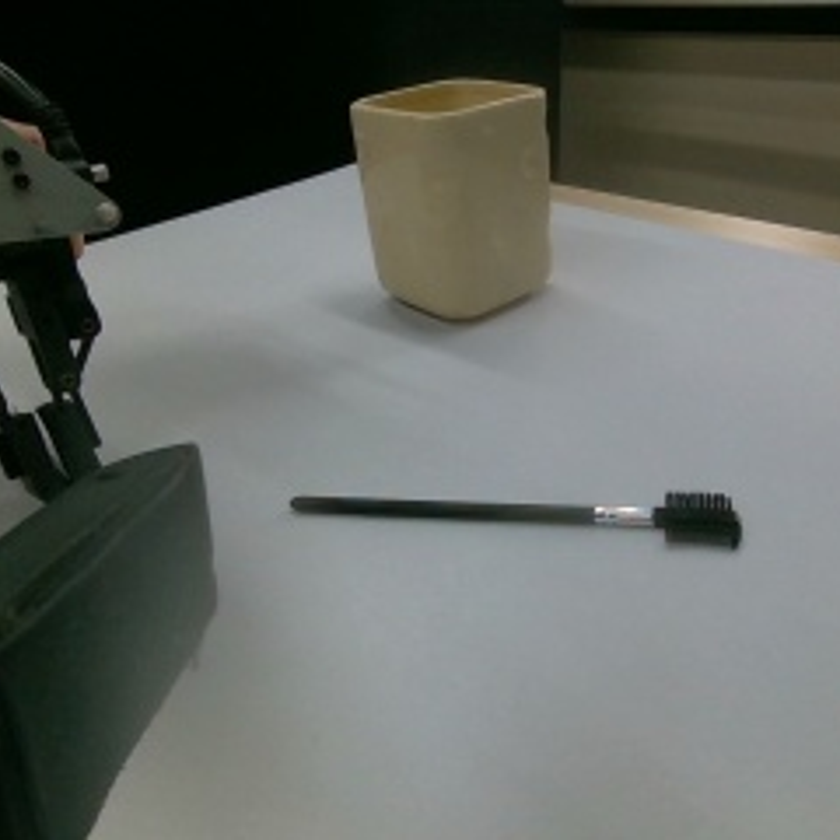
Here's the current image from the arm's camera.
the thin black brow brush vs the cream square cup farther: The cream square cup
Distance (the thin black brow brush at 694,516, the cream square cup at 453,134): 8.4 in
the cream square cup width estimate: 3.8 in
